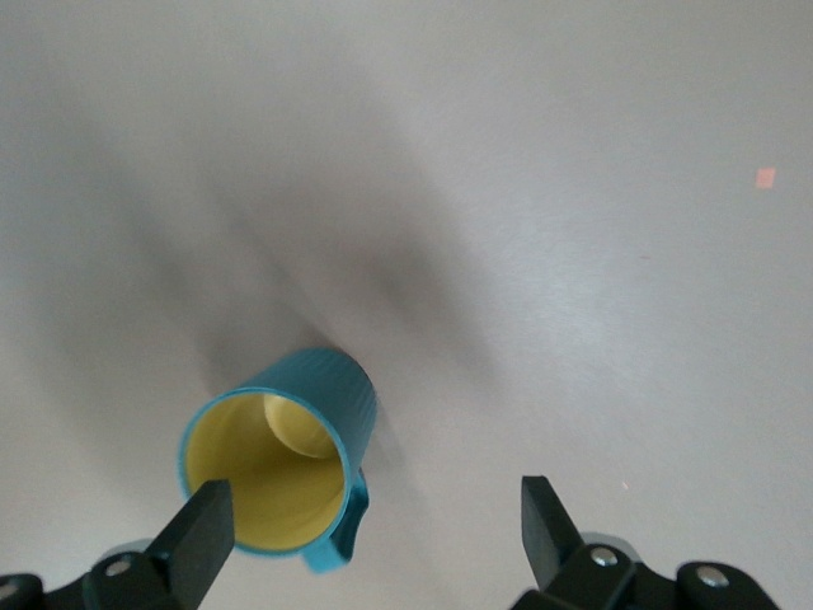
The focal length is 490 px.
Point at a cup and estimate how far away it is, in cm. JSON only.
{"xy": [286, 435], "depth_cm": 31.0}
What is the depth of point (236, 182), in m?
0.297
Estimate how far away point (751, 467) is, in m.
0.292
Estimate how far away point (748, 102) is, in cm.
26.6
